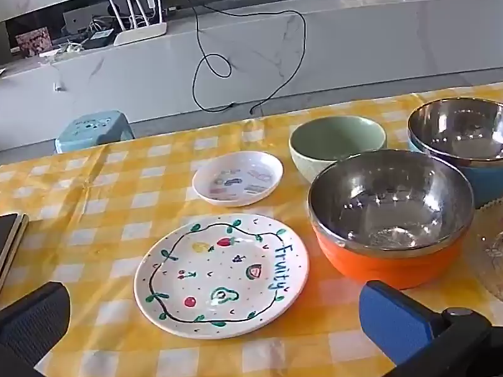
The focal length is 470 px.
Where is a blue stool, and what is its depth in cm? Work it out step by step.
Position in the image: (94, 130)
Endpoints: (57, 137), (128, 122)
Span in the image = sqrt((128 - 57)^2 + (137 - 122)^2) = 73 px
Actual span ≈ 24.6 cm
Depth = focal length * actual span / span in the image = 470 * 24.6 / 73 = 158.4 cm
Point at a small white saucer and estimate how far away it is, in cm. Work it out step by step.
Position in the image: (238, 179)
Endpoints: (191, 183), (282, 175)
Span in the image = sqrt((282 - 191)^2 + (183 - 175)^2) = 91 px
Actual span ≈ 10.5 cm
Depth = focal length * actual span / span in the image = 470 * 10.5 / 91 = 54.2 cm
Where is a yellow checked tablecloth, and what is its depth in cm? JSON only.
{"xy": [119, 195], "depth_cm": 56.4}
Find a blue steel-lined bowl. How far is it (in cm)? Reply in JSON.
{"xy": [472, 146], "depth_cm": 42.5}
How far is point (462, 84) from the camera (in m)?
1.57
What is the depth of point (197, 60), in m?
1.68
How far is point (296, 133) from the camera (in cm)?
49.4
